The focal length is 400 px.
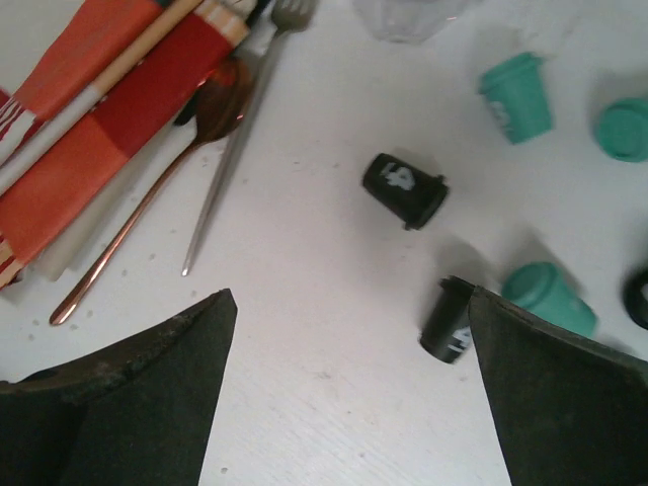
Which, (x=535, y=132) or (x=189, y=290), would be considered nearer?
(x=535, y=132)

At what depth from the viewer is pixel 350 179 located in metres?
0.25

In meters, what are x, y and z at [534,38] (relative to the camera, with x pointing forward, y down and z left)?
(0.238, -0.125, -0.127)

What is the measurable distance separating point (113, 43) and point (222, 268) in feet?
0.49

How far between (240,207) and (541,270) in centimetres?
18.0

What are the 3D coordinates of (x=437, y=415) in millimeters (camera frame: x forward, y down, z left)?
(237, 103, -68)

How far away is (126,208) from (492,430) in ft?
0.89

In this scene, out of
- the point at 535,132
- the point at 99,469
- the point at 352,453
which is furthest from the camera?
the point at 352,453

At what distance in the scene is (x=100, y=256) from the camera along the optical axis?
0.26m

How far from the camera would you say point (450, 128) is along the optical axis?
0.24 metres

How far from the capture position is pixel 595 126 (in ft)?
0.76

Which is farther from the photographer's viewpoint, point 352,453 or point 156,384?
point 352,453

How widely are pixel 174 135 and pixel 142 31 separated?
0.203ft

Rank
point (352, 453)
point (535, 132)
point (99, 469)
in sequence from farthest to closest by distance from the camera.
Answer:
point (352, 453) → point (535, 132) → point (99, 469)

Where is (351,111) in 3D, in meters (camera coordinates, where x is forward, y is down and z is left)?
(0.250, -0.084, -0.017)

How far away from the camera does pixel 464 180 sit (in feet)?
0.79

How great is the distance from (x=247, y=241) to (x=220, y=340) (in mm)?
131

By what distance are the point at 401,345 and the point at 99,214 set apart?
208 mm

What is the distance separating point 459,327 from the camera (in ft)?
0.69

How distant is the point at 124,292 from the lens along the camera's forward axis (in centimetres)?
26.3

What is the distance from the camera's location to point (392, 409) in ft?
0.79

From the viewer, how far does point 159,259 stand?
261mm

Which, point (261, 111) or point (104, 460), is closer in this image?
point (104, 460)
